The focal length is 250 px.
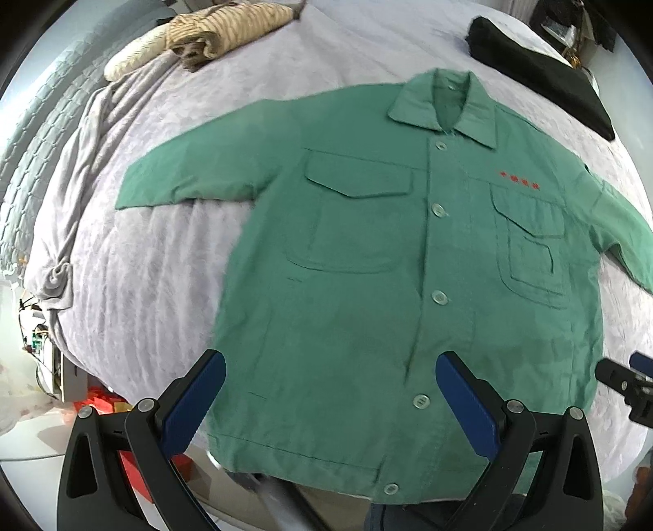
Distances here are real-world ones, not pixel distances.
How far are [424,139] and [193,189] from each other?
0.38 m

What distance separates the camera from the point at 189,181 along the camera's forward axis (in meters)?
0.38

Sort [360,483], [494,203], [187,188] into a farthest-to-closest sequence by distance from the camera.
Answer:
[187,188]
[494,203]
[360,483]

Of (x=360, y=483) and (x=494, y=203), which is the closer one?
(x=360, y=483)

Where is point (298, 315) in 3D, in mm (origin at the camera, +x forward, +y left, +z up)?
(279, 28, -45)

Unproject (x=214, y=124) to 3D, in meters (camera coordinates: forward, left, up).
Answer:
(0.405, 0.221, 0.306)

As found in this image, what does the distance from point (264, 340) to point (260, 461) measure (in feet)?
0.52

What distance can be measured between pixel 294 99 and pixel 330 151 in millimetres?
168

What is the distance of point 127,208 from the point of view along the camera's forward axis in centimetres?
41.9

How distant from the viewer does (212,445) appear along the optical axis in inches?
9.77

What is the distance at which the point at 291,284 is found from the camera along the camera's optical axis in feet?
0.95

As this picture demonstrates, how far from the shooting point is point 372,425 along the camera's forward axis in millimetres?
233

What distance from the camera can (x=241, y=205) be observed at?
13.61 inches

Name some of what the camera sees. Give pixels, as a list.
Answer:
- striped beige garment (229,29)
- dark cloth (543,73)

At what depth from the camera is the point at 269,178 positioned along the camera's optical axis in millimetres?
339

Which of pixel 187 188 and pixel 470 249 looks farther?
pixel 187 188

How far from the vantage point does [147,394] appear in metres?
0.31

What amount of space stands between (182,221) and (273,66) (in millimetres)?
421
